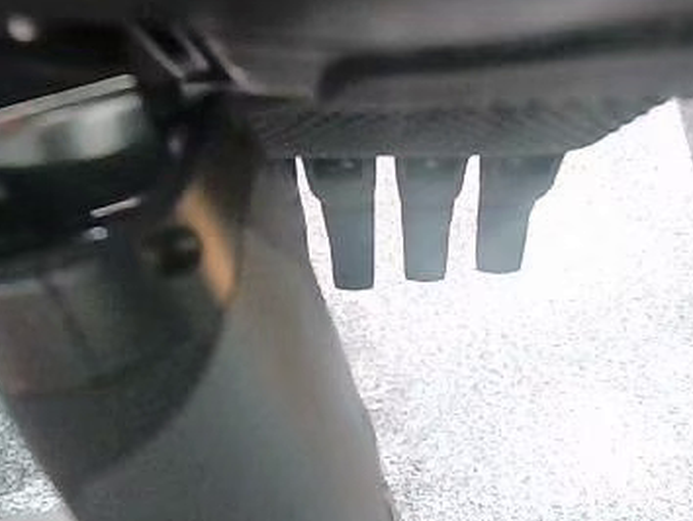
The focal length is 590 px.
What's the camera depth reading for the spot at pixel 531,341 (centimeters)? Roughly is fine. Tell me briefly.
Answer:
Roughly 58 centimetres.
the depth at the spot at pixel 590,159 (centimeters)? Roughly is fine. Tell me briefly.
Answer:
Approximately 64 centimetres.
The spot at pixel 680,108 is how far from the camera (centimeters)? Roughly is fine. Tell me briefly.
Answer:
Somewhere near 67 centimetres.
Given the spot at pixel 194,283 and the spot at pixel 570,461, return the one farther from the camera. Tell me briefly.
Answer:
The spot at pixel 570,461 is further.
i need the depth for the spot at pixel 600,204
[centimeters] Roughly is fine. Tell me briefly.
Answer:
Around 63 centimetres.
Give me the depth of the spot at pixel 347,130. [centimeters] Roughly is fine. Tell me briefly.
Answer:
Somewhere near 7 centimetres.
